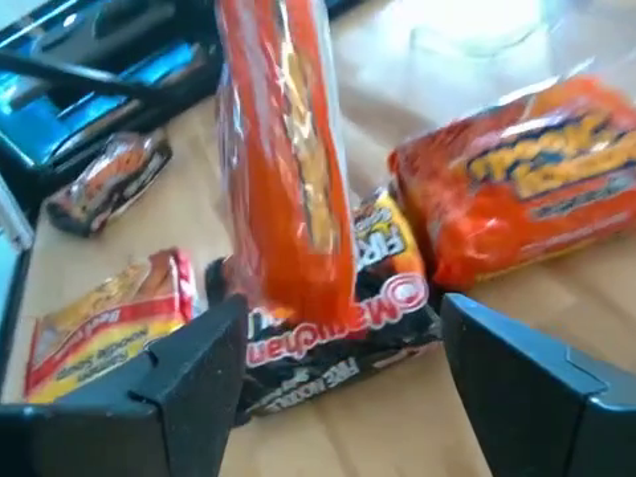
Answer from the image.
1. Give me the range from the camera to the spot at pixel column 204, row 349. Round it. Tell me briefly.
I'd estimate 3 in.
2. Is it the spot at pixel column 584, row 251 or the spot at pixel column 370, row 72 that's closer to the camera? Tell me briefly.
Looks like the spot at pixel column 584, row 251.
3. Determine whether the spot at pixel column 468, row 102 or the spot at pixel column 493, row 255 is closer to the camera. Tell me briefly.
Should be the spot at pixel column 493, row 255.
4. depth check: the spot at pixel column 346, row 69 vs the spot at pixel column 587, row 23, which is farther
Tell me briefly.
The spot at pixel column 346, row 69, I'd say.
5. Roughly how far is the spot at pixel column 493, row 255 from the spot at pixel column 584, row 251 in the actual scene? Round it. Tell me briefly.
About 2 in.
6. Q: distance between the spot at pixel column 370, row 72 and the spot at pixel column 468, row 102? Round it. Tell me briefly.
roughly 5 in
